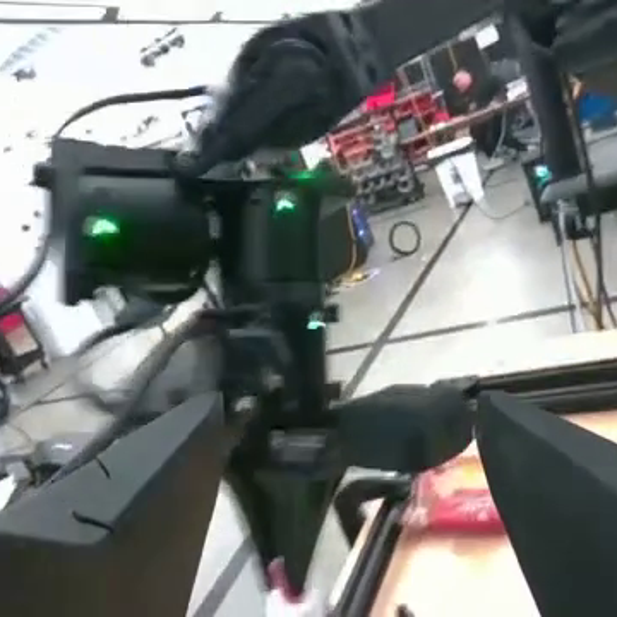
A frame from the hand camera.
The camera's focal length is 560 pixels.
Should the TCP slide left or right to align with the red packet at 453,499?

right

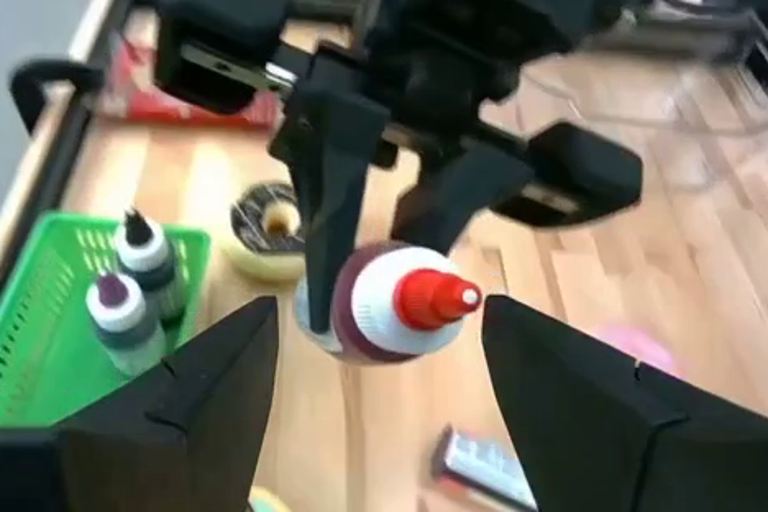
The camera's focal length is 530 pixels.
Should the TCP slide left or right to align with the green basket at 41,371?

left

